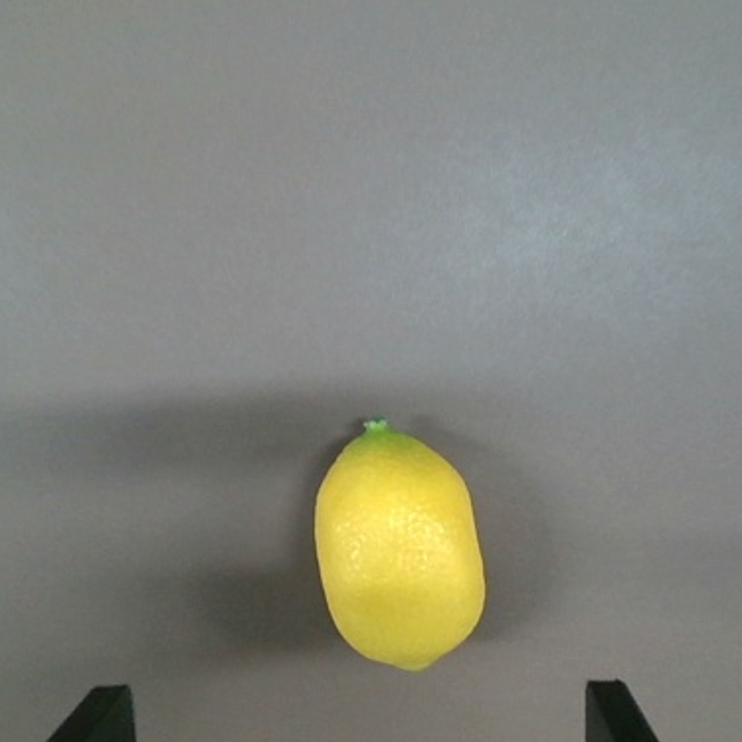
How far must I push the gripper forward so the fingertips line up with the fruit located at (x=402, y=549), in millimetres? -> Looks like 91 millimetres.
